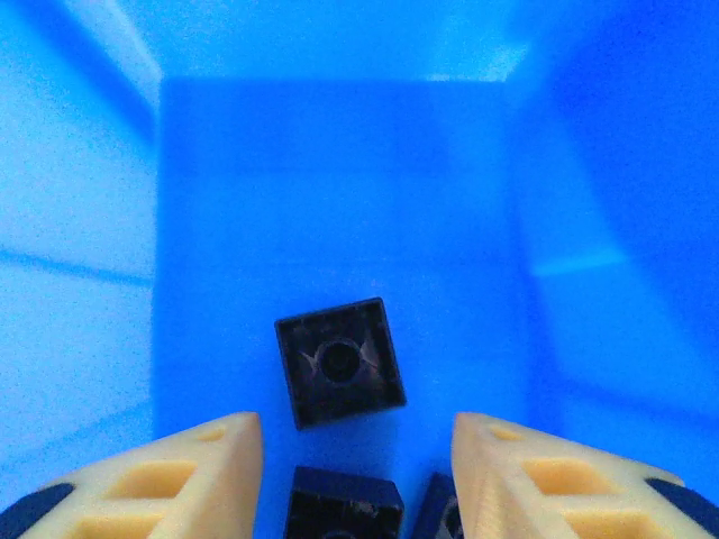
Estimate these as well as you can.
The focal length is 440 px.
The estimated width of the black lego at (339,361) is 3.3cm.
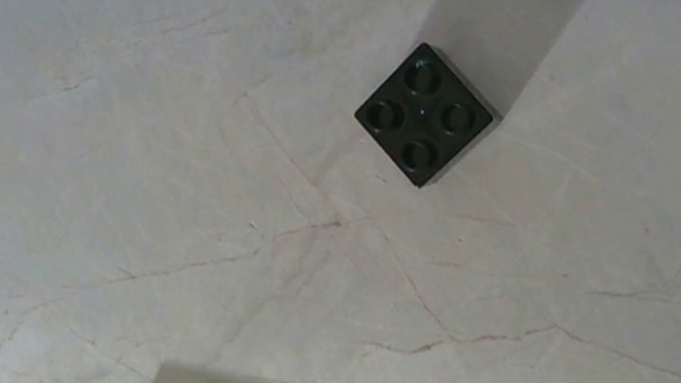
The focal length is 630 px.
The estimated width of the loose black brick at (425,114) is 3.3cm.
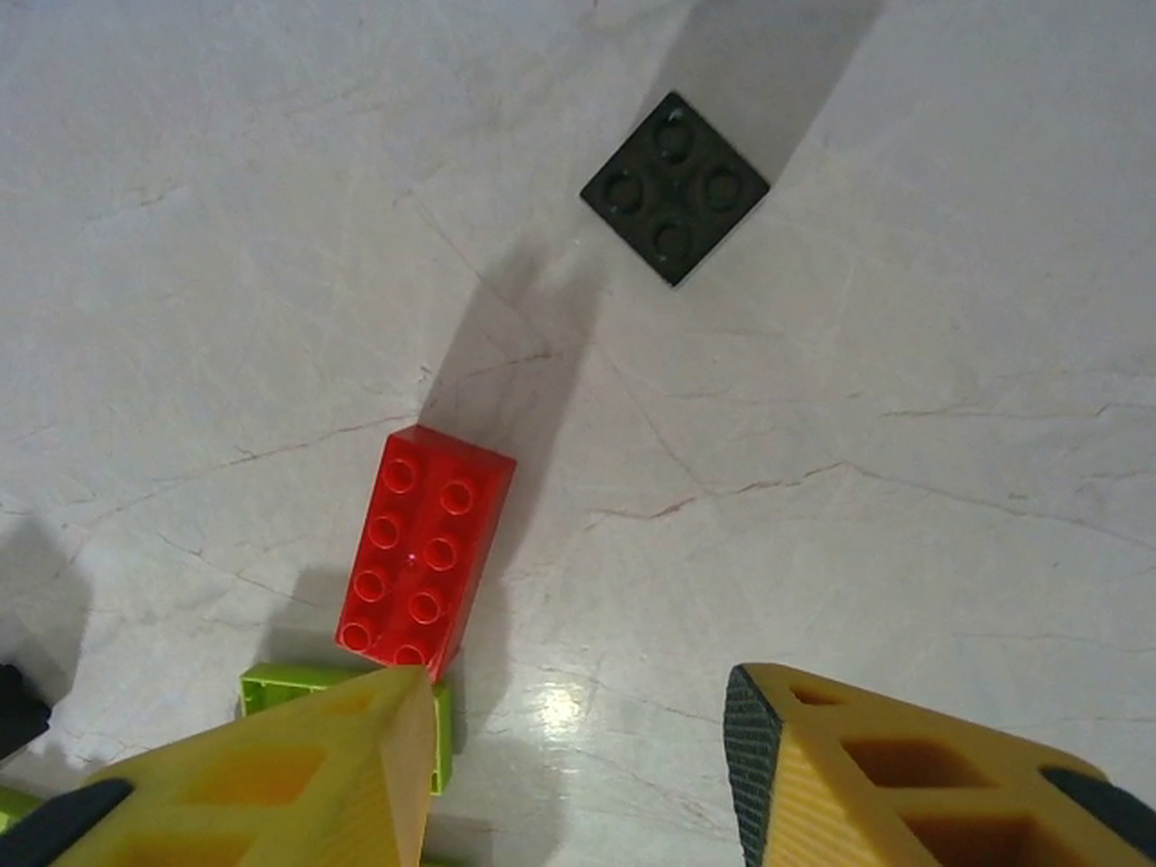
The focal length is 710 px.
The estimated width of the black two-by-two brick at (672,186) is 3.1cm.
